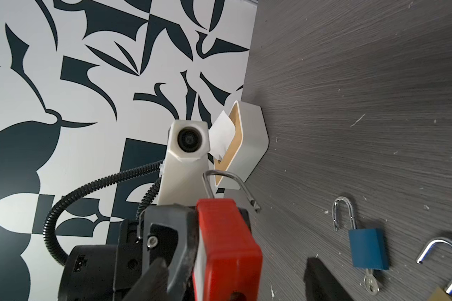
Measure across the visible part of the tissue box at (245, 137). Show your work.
Real span ≈ 15.0 cm
Endpoints: (234, 173), (256, 105)
Span in the image = √((256 − 234)² + (173 − 105)²) = 71 px
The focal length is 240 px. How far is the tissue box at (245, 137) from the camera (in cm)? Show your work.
Distance from the camera = focal length × real span ÷ span in the image = 240 × 15.0 ÷ 71 = 50.7 cm
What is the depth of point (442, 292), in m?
0.178
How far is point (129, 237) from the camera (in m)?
0.179
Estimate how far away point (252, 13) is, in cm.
76.2
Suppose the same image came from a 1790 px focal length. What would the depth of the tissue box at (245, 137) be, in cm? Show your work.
Distance from the camera = focal length × real span ÷ span in the image = 1790 × 15.0 ÷ 71 = 378.2 cm
